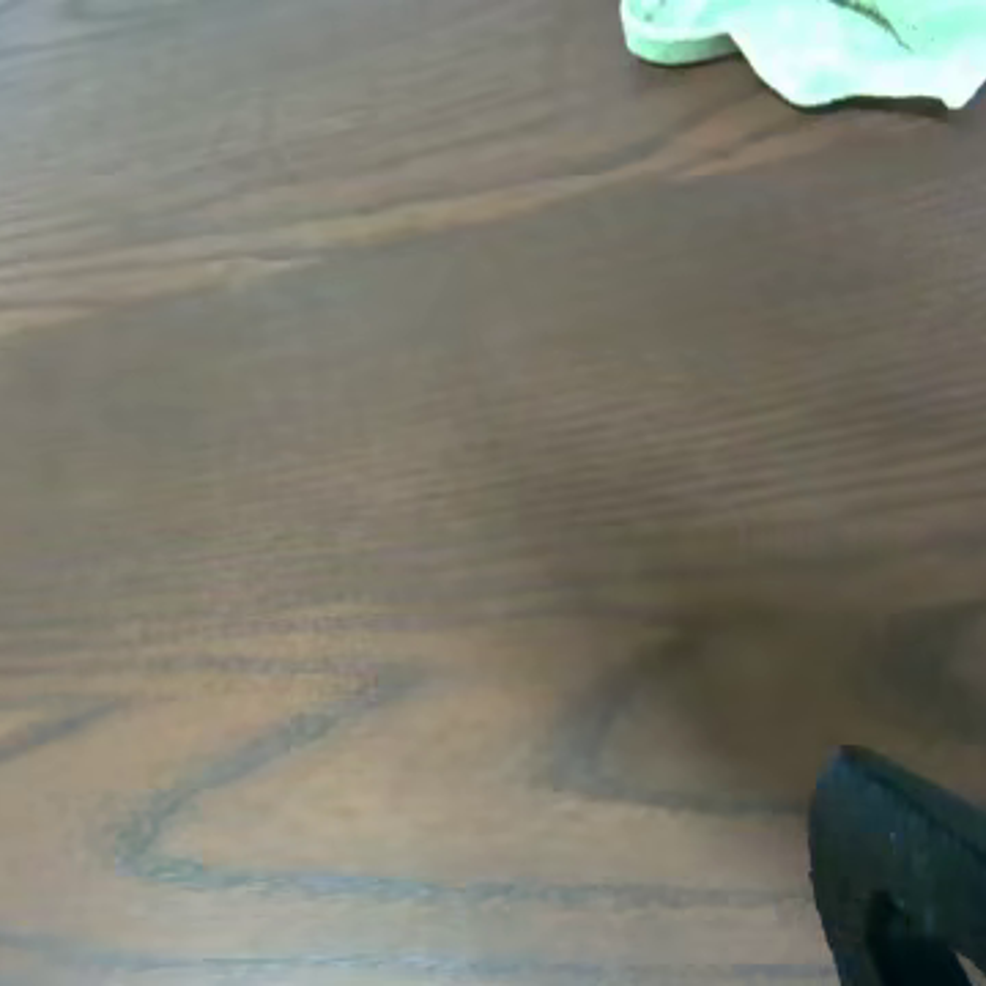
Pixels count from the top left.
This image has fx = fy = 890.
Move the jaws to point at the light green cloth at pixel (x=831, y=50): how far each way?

To line the gripper up with the light green cloth at pixel (x=831, y=50), it should move 6.6 in right and 3.3 in up.

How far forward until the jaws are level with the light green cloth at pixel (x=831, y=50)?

Measured along the approach axis, the fingertips are short of the light green cloth at pixel (x=831, y=50) by 11.4 in.

